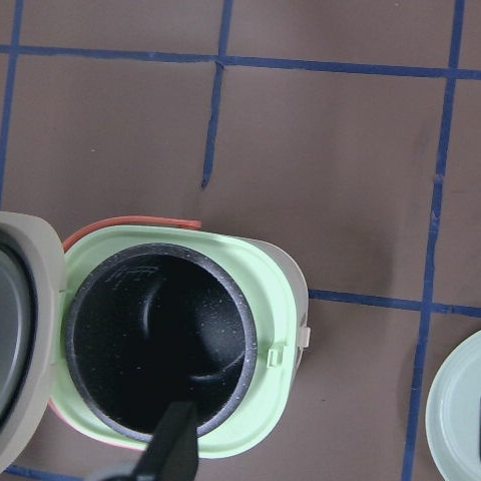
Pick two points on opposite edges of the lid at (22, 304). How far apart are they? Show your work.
Physical size ~ 15.5 cm
Edges: (22, 214), (22, 450)
Size in the image = 450 - 214 = 236 px
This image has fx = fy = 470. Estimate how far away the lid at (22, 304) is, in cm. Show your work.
Depth = focal length * physical size / size in the image = 470 * 15.5 / 236 = 30.9 cm
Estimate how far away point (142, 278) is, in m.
0.400
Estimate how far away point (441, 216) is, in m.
0.475
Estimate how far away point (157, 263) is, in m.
0.386
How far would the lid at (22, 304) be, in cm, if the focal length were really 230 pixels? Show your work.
Depth = focal length * physical size / size in the image = 230 * 15.5 / 236 = 15.1 cm
